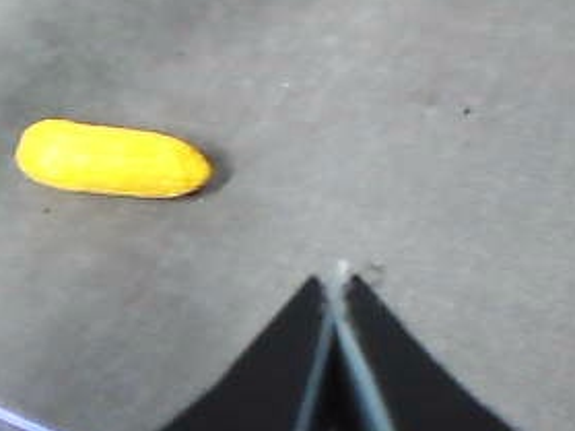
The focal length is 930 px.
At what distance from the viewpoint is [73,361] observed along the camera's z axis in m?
0.553

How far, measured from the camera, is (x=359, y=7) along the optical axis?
24.22 inches

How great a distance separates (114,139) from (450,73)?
0.211 metres

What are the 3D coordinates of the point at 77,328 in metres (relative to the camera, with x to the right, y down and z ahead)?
(-0.123, 0.065, 0.563)

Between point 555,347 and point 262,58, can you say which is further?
point 262,58

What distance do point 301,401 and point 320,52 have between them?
52.7cm

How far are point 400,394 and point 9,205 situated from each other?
1.860 feet

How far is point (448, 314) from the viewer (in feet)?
1.610

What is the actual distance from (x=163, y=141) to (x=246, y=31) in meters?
0.118

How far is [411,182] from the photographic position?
0.536 metres

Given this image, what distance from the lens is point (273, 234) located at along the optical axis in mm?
551

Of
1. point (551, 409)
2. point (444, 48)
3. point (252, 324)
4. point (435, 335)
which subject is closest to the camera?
point (551, 409)

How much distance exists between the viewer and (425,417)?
0.092 m

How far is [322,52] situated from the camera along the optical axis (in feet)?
1.987

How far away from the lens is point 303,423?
3.76 inches

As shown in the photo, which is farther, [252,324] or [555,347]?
[252,324]

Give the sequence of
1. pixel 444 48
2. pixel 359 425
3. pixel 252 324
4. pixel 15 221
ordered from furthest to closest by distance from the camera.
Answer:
pixel 15 221, pixel 444 48, pixel 252 324, pixel 359 425

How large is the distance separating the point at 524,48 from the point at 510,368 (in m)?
0.201

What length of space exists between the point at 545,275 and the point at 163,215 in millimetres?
235

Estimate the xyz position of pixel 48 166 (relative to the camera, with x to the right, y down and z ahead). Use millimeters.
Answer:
(-148, -31, 586)

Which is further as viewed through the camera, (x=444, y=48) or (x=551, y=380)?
(x=444, y=48)

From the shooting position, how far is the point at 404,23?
0.595 metres

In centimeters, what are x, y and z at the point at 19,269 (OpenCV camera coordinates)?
(-16.7, 3.2, 59.9)
